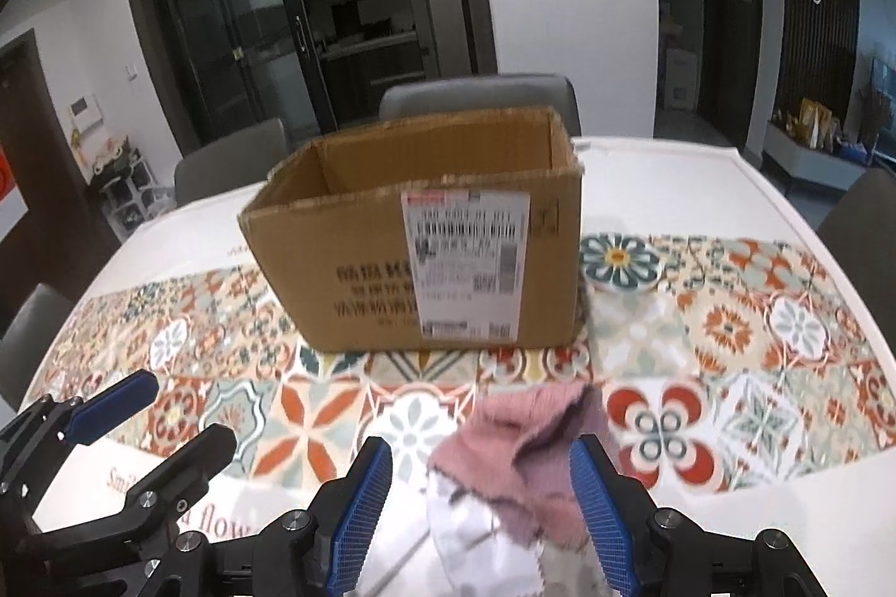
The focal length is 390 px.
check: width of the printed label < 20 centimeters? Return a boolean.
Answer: true
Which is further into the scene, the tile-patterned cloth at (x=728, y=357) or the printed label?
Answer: It's the tile-patterned cloth.
